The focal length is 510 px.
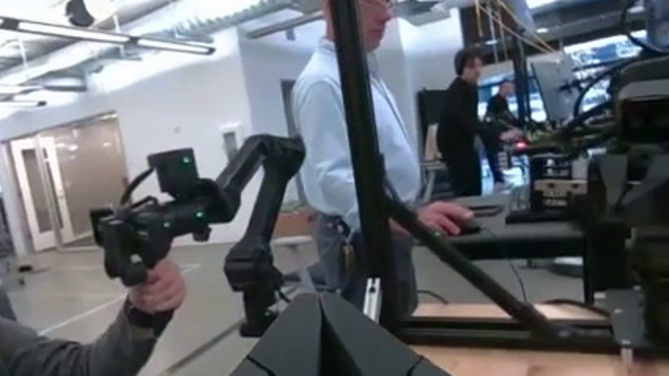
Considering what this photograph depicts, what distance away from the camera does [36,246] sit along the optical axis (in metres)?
5.07

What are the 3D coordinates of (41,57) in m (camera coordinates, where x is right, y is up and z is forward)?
(-3.042, 1.366, 5.077)

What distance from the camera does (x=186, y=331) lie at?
356.7 centimetres

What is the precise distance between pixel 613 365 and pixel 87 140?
5.56 meters

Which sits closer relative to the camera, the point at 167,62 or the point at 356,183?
the point at 356,183

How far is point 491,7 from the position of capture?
5088mm

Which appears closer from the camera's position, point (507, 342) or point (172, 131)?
point (507, 342)

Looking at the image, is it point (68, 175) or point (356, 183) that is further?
point (68, 175)

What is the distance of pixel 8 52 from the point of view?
16.406ft

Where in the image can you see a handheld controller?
(145, 238)

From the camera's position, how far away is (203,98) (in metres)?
5.49

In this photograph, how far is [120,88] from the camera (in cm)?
535.2

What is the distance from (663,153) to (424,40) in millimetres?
4960

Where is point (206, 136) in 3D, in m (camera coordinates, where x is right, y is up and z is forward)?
(-1.396, 0.564, 5.496)

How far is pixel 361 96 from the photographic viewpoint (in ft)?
2.54

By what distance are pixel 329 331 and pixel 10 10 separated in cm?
507.1

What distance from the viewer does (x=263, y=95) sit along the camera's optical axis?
18.444ft

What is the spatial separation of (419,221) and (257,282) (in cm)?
30.9
